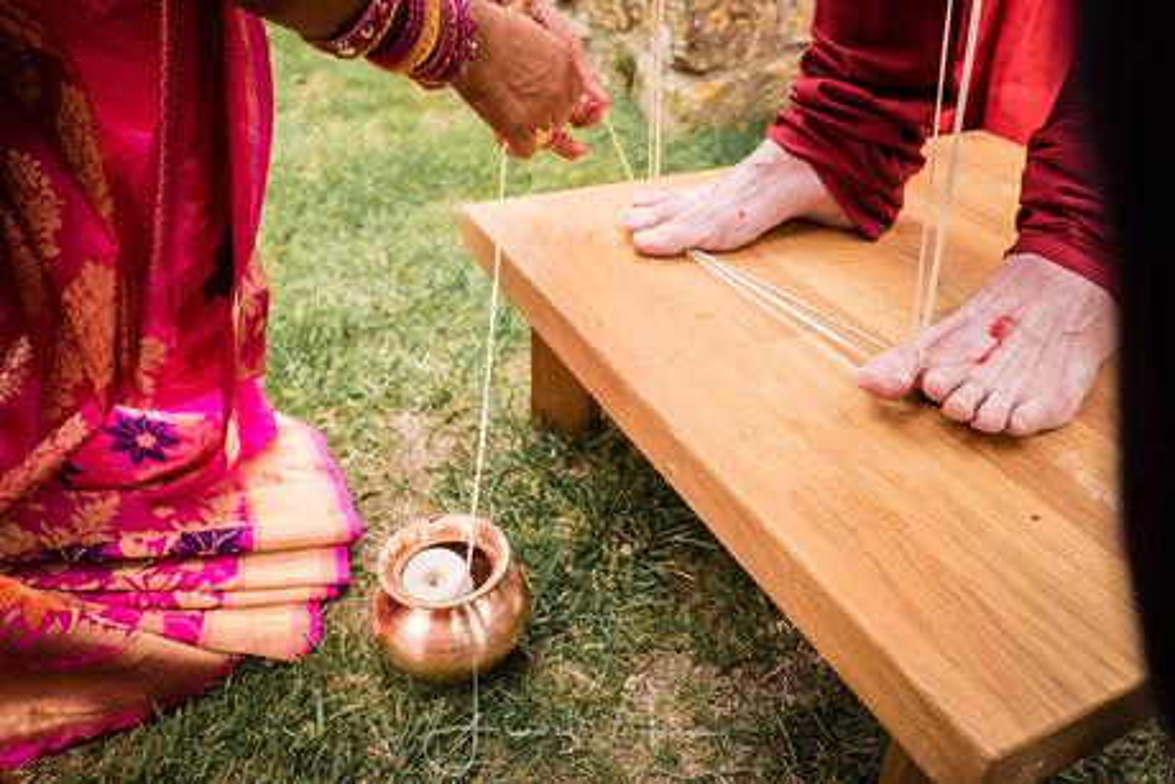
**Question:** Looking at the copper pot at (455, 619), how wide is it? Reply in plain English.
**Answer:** For the copper pot at (455, 619), the width is 4.4 in.

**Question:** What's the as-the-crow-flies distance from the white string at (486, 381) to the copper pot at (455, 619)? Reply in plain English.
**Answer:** A string stretched from the white string at (486, 381) to the copper pot at (455, 619) would measure 8.5 in.

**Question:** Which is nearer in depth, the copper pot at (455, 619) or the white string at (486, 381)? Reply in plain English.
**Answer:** Depth-wise, of the copper pot at (455, 619) and the white string at (486, 381), the nearer is the copper pot.

